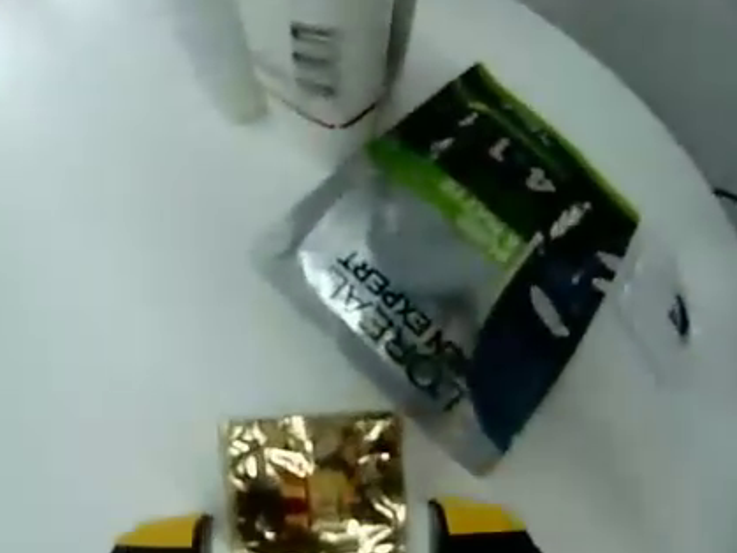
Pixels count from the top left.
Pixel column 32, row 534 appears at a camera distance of 9 cm.
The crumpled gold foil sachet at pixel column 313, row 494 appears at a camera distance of 11 cm.
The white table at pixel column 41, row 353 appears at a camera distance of 11 cm.
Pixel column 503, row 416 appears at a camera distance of 12 cm.
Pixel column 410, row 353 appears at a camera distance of 13 cm.
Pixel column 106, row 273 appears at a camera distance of 13 cm.
